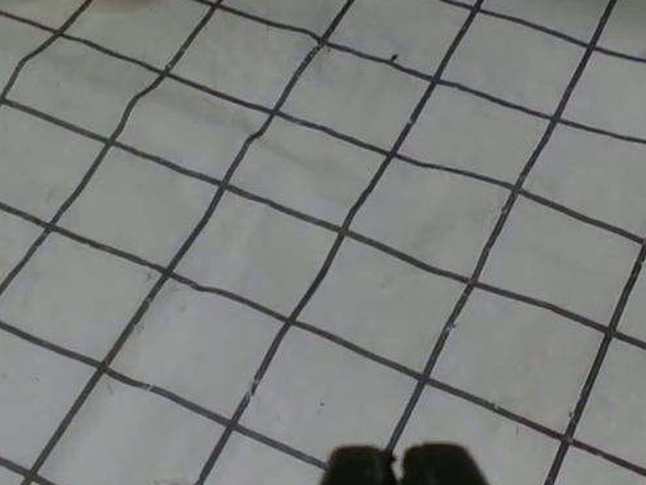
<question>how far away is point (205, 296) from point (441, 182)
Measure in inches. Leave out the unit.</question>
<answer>3.7</answer>
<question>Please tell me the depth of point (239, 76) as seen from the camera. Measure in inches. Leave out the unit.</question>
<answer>18.3</answer>
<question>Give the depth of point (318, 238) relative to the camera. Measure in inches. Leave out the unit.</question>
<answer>16.5</answer>
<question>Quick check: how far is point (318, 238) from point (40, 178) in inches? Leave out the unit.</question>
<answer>4.2</answer>
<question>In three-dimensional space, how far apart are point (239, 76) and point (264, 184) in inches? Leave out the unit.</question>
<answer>2.2</answer>
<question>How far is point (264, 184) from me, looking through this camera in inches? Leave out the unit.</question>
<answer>17.1</answer>
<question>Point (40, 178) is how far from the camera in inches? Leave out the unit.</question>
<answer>17.4</answer>
